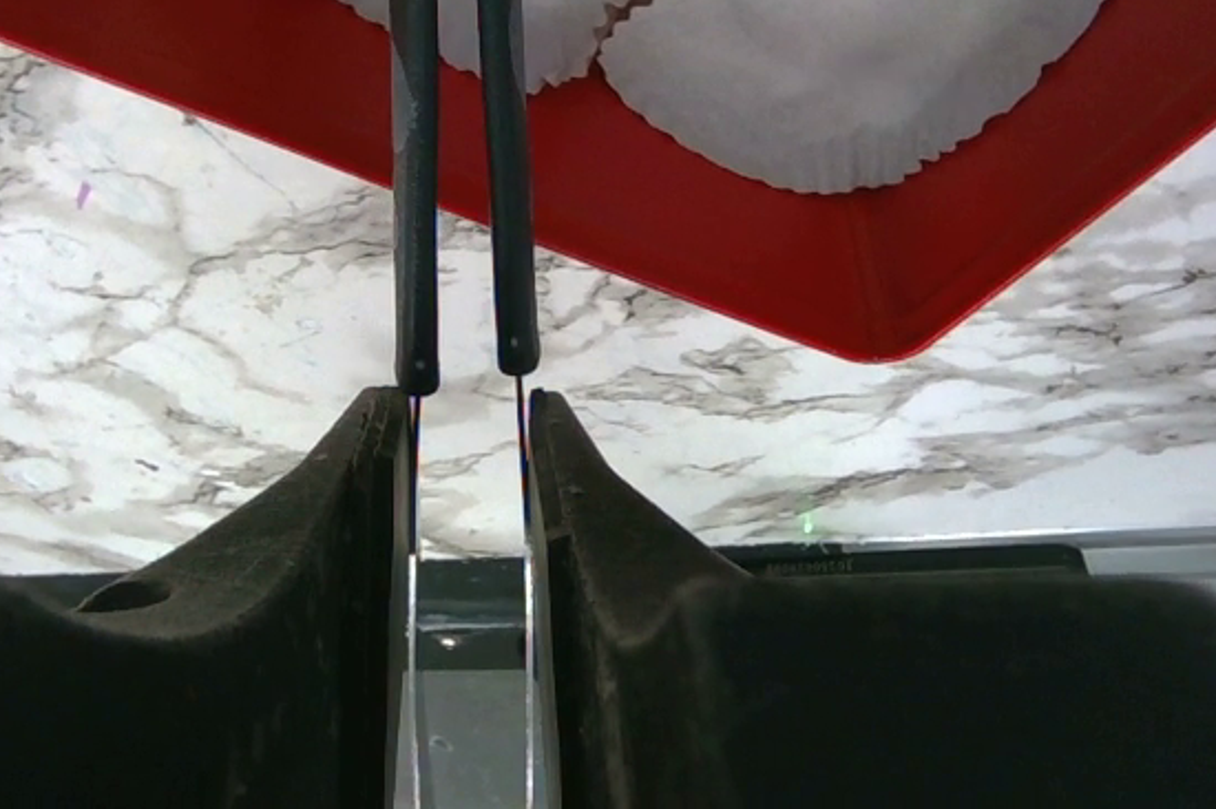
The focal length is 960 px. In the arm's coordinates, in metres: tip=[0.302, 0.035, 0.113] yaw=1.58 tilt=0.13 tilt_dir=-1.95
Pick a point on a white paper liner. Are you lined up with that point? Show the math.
White paper liner: pixel (867, 18)
Going straight down, the gripper lands at: (519, 141)
Gap right in the image ≈ 0.070 m
Gap up in the image ≈ 0.013 m
Image right, in the arm's axes = (cos(yaw), sin(yaw)) = (cos(1.58), sin(1.58)) = (-0.009, 1.000)
Image up, in the arm's axes = (-sin(yaw), cos(yaw)) = (-1.000, -0.009)
Move = gap right × image right + gap up × image up = 0.070 × (-0.009, 1.000) + 0.013 × (-1.000, -0.009) = (-0.014, 0.070) m
New position = tip + move = (0.302, 0.035) + (-0.014, 0.070) = (0.288, 0.105) m
Distance to move = √((-0.014)² + 0.070²) = 0.071 m
Lined up (within 0.02 m)? 0.071 ≥ 0.02, so no
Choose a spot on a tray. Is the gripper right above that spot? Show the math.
Tray: pixel (204, 25)
Going straight down, the gripper lands at: (519, 141)
Gap right in the image ≈ -0.055 m
Gap up in the image ≈ 0.030 m
Image right, in the arm's axes = (cos(yaw), sin(yaw)) = (cos(1.58), sin(1.58)) = (-0.009, 1.000)
Image up, in the arm's axes = (-sin(yaw), cos(yaw)) = (-1.000, -0.009)
Move = gap right × image right + gap up × image up = -0.055 × (-0.009, 1.000) + 0.030 × (-1.000, -0.009) = (-0.030, -0.055) m
New position = tip + move = (0.302, 0.035) + (-0.030, -0.055) = (0.272, -0.020) m
Distance to move = √((-0.030)² + (-0.055)²) = 0.063 m
Lined up (within 0.02 m)? 0.063 ≥ 0.02, so no
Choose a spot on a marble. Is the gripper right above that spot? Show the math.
Marble: pixel (54, 328)
Going straight down, the gripper lands at: (519, 141)
Gap right in the image ≈ -0.161 m
Gap up in the image ≈ -0.123 m
Image right, in the arm's axes = (cos(yaw), sin(yaw)) = (cos(1.58), sin(1.58)) = (-0.009, 1.000)
Image up, in the arm's axes = (-sin(yaw), cos(yaw)) = (-1.000, -0.009)
Move = gap right × image right + gap up × image up = -0.161 × (-0.009, 1.000) + (-0.123) × (-1.000, -0.009) = (0.124, -0.160) m
New position = tip + move = (0.302, 0.035) + (0.124, -0.160) = (0.426, -0.125) m
Distance to move = √(0.124² + (-0.160)²) = 0.202 m
Lined up (within 0.02 m)? 0.202 ≥ 0.02, so no
